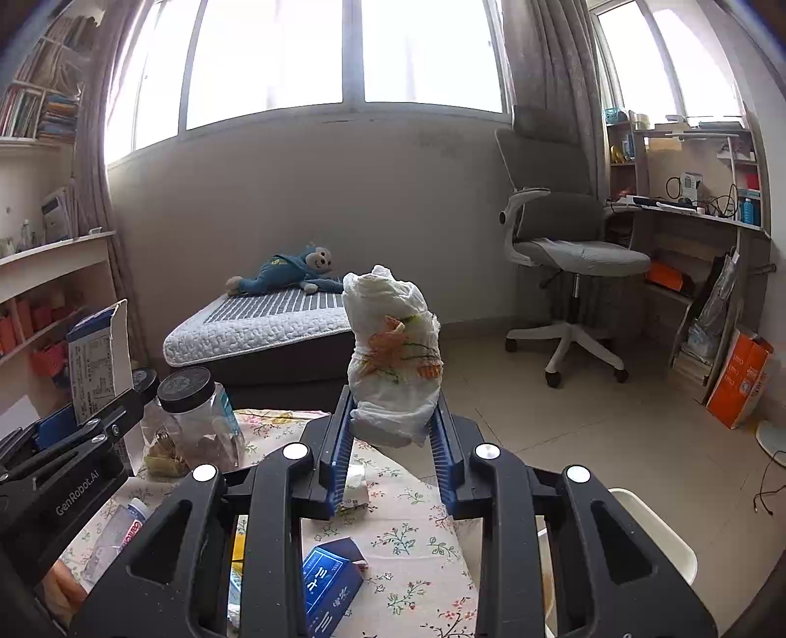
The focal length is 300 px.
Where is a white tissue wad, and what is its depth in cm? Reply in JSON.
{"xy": [394, 373], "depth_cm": 10.4}
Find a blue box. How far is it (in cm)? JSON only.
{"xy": [331, 576], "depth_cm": 20.2}
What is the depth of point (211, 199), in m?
1.022
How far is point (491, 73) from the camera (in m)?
1.074
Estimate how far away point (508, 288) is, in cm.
142.0
